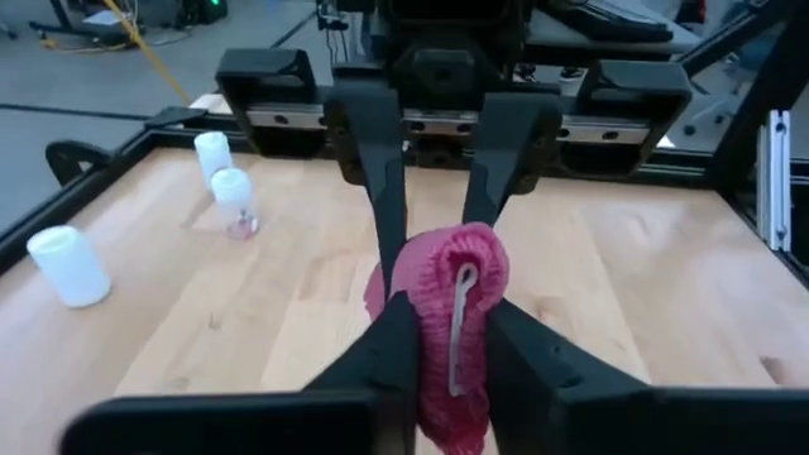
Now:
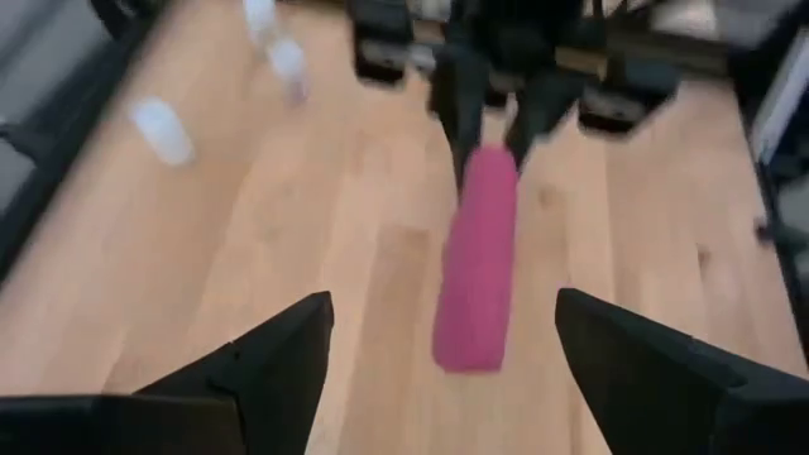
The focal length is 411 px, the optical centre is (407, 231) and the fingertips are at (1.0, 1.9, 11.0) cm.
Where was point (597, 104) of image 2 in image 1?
[573, 130]
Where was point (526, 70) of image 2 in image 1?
[474, 106]
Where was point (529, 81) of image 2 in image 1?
[479, 115]
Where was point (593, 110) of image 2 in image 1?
[570, 137]
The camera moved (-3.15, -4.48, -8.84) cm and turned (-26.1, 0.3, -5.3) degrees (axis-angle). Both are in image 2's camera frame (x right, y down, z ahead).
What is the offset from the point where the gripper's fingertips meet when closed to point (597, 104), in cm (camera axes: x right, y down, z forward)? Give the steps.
In image 1: (573, 130)
Lens distortion: small
With the camera's turn undone = (573, 130) rotated by (26.1, -0.3, 5.3) degrees = (633, -89)
Disparity in y = -89 - 104 = -193 px
Pixels from centre = -89 - 231 = -320 px
Depth = (focal length × move down - pixels from centre × move ahead) / disparity = (411 × (-4.48) - (-320) × (-8.84)) / (-193) = (-1841.28 - 2828.8) / (-193) = -4670.08 / (-193) = 24.2 cm
Right of the camera ≈ 11.3 cm
Down from the camera ≈ -7.6 cm
From the fingertips = (right, down, depth) - fingertips = (11.3, -7.6, 24.2) - (1.0, 1.9, 11.0) = (10.3, -9.5, 13.2) cm
Between the fingers? no
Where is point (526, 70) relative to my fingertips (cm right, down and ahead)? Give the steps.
In image 1: (474, 106)
Lens distortion: small
With the camera's turn undone = (474, 106) rotated by (26.1, -0.3, 5.3) degrees = (517, -142)
Disparity in y = -142 - 70 = -212 px
Pixels from centre = -142 - 231 = -373 px
Depth = (focal length × move down - pixels from centre × move ahead) / disparity = (411 × (-4.48) - (-373) × (-8.84)) / (-212) = (-1841.28 - 3297.32) / (-212) = -5138.6 / (-212) = 24.2 cm
Right of the camera = (x - centre x) × depth / focal length = (526 - 407) × 24.2 / 411 = 7.0 cm
Down from the camera = (y - centre y) × depth / focal length = (70 - 231) × 24.2 / 411 = -9.5 cm
From the fingertips = (right, down, depth) - fingertips = (7.0, -9.5, 24.2) - (1.0, 1.9, 11.0) = (6.0, -11.4, 13.2) cm
Between the fingers? no
